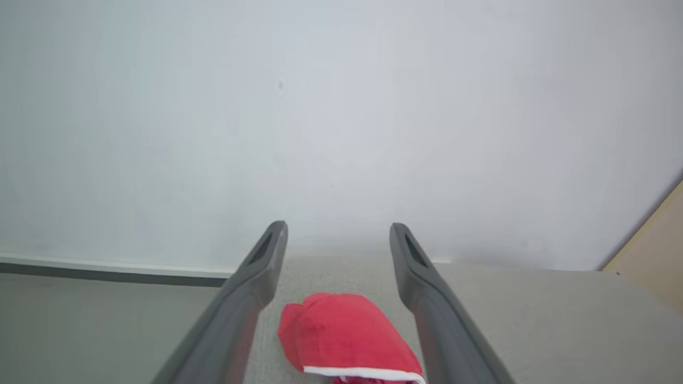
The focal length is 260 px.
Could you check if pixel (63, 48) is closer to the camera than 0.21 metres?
no
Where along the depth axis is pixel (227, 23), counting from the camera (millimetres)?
Around 451 millimetres.
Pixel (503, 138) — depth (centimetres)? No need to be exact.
Approximately 62 centimetres.
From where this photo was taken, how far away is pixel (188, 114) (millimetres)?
The depth is 522 millimetres.
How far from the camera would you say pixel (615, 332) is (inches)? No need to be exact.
The camera is 18 inches from pixel (615, 332).
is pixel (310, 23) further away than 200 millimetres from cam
yes
